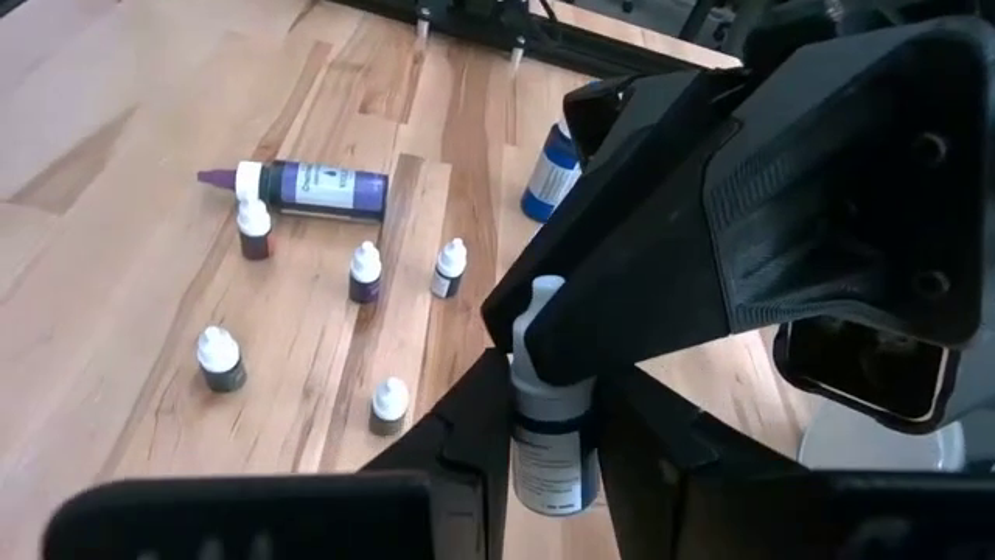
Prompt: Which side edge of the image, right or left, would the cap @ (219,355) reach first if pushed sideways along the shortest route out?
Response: left

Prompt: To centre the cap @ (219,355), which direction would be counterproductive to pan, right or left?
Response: right

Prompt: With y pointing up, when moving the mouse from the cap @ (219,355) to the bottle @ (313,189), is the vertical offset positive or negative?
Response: positive

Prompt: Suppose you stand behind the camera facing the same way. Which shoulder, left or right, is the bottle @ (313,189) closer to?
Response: left

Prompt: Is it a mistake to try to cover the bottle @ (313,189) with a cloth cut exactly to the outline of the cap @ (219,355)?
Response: yes

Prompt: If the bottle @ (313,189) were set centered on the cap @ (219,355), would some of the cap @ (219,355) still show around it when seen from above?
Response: no

